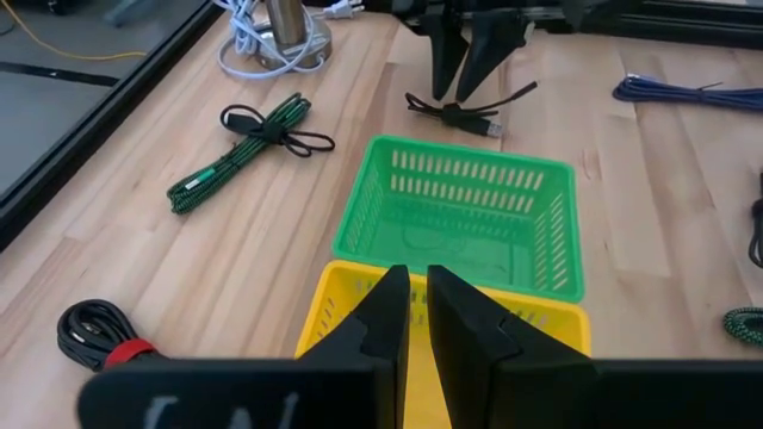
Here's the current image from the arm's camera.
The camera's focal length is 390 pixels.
Q1. Can you confirm the jaws are lined up with the yellow basket at pixel column 348, row 278 to within 3.4 cm? Reply YES or NO.
A1. NO

Q2. How far forward is the yellow basket at pixel column 348, row 278, measured from the fingertips along where the gripper points? Use a full sentence.
A2. The forward offset of the yellow basket at pixel column 348, row 278 from the gripper's fingertips along the approach axis is 11.4 cm.

Q3. Relative move from jaws to the red strap? Use a full sentence.
A3. For the jaws to reach the red strap, they need to travel 16.5 cm to the left, 10.1 cm down and 9.9 cm forward.

Q4. How much more must the gripper move forward for its fingers to be level with the green plastic basket at pixel column 459, row 207? Use a full sentence.
A4. Moving straight along its axis, the tool tip reaches the level of the green plastic basket at pixel column 459, row 207 after 21.2 cm.

Q5. Is the arm lined up on the green plastic basket at pixel column 459, row 207, give or take 3 cm? Reply YES or NO.
A5. NO

